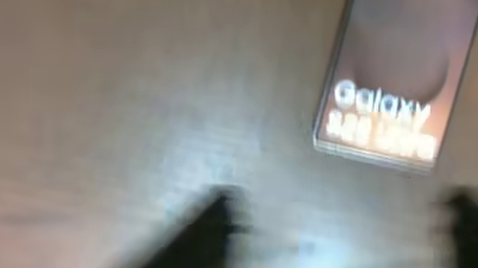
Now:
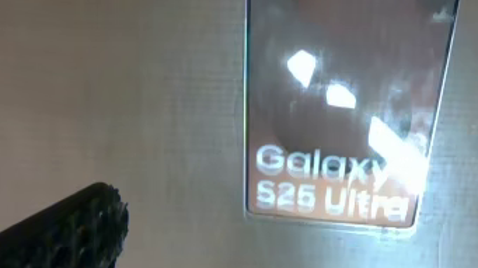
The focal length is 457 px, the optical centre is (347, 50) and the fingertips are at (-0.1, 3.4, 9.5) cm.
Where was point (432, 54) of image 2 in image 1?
[466, 33]
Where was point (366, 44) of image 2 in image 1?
[427, 18]
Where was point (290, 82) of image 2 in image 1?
[374, 35]
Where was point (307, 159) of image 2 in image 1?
[371, 95]
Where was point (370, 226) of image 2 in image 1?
[403, 161]
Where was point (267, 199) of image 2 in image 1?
[334, 127]
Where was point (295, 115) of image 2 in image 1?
[371, 60]
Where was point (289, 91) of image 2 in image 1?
[372, 42]
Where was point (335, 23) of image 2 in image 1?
[411, 0]
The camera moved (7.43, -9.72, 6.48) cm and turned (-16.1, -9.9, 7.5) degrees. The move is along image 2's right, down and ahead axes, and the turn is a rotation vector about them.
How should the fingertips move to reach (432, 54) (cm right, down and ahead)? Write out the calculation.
Match in image 1: (466, 33)
Lens distortion: small
Corrected for the turn = (466, 33) rotated by (16.1, 9.9, -7.5) degrees = (553, -130)
Disparity in y = -130 - 54 = -184 px
Pixels from centre = -130 - 50 = -180 px
Depth = (focal length * move down - pixels from centre * move ahead) / disparity = (457 * (-9.72) - (-180) * 6.48) / (-184) = (-4442.04 - (-1166.4)) / (-184) = -3275.64 / (-184) = 17.8 cm
Right of the camera = (x - centre x) * depth / focal length = (432 - 347) * 17.8 / 457 = 3.3 cm
Down from the camera = (y - centre y) * depth / focal length = (54 - 50) * 17.8 / 457 = 0.2 cm
From the fingertips = (right, down, depth) - fingertips = (3.3, 0.2, 17.8) - (-0.1, 3.4, 9.5) = (3.4, -3.2, 8.3) cm
Would the fingertips close on that exact spot? no
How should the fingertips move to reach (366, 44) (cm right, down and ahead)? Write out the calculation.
Match in image 1: (427, 18)
Lens distortion: small
Corrected for the turn = (427, 18) rotated by (16.1, 9.9, -7.5) degrees = (506, -140)
Disparity in y = -140 - 44 = -184 px
Pixels from centre = -140 - 50 = -190 px
Depth = (focal length * move down - pixels from centre * move ahead) / disparity = (457 * (-9.72) - (-190) * 6.48) / (-184) = (-4442.04 - (-1231.2)) / (-184) = -3210.84 / (-184) = 17.5 cm
Right of the camera = (x - centre x) * depth / focal length = (366 - 347) * 17.5 / 457 = 0.7 cm
Down from the camera = (y - centre y) * depth / focal length = (44 - 50) * 17.5 / 457 = -0.2 cm
From the fingertips = (right, down, depth) - fingertips = (0.7, -0.2, 17.5) - (-0.1, 3.4, 9.5) = (0.8, -3.6, 8.0) cm
Would the fingertips close on that exact spot? no
